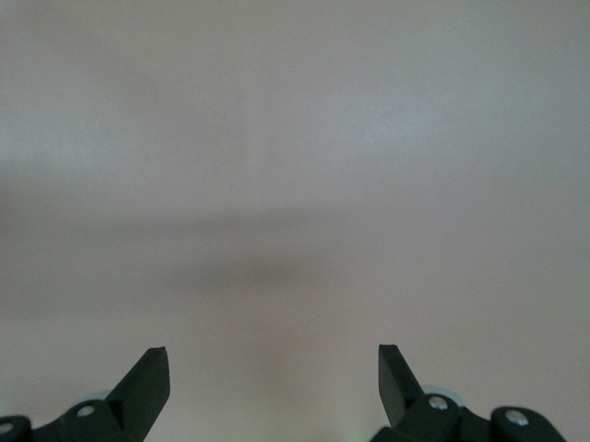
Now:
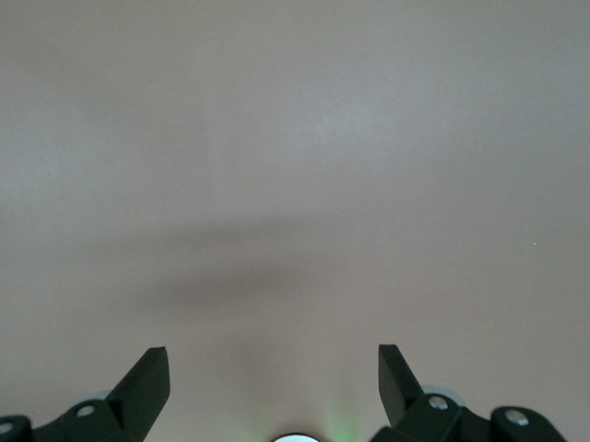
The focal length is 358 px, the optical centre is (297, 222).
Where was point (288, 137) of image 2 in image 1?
[332, 146]
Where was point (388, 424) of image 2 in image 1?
on the gripper
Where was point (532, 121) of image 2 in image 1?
out of view
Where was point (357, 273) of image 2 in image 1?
[396, 297]
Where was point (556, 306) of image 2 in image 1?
out of view
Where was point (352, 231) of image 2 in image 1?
[394, 252]
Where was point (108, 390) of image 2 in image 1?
on the gripper
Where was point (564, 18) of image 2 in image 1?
out of view
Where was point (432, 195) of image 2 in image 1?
[488, 219]
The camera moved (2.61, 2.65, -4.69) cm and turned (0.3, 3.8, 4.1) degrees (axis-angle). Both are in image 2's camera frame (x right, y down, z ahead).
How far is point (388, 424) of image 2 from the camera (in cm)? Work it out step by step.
Match in image 1: it moves with the camera, so can't triangulate
Depth ≈ 71.3 cm
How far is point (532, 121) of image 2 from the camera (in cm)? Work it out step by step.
Match in image 1: out of view, so can't triangulate
Depth ≈ 60.9 cm
